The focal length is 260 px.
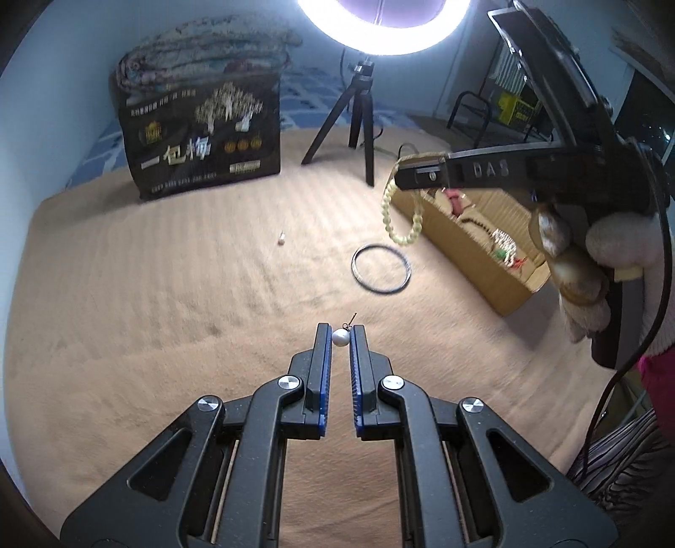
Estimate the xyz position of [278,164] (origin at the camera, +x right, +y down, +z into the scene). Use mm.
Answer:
(-92, -158, 375)

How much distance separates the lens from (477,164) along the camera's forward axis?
99 millimetres

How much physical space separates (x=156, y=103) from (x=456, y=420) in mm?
414

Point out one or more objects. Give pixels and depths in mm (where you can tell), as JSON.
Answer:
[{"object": "dark ring bangle", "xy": [382, 268]}, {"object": "small pearl earring", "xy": [339, 337], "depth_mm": 116}, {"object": "cardboard box", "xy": [468, 257], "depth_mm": 289}]

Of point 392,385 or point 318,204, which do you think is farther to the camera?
point 318,204

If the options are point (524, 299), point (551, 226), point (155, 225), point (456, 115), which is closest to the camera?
point (551, 226)

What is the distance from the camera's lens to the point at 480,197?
15.73 inches

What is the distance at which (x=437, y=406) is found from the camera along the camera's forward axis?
0.230 feet

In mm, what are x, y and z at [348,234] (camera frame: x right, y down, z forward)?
(13, -40, 325)

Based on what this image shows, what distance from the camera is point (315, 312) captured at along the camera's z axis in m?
0.251

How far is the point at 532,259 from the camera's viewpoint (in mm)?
347

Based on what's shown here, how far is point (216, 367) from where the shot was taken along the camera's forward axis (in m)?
0.199

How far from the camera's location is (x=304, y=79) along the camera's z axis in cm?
92.3

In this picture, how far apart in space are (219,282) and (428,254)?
25.5cm

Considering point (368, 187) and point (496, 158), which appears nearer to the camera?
point (496, 158)

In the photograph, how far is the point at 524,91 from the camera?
1441 mm

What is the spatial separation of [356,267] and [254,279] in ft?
0.371

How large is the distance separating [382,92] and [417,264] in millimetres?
1792
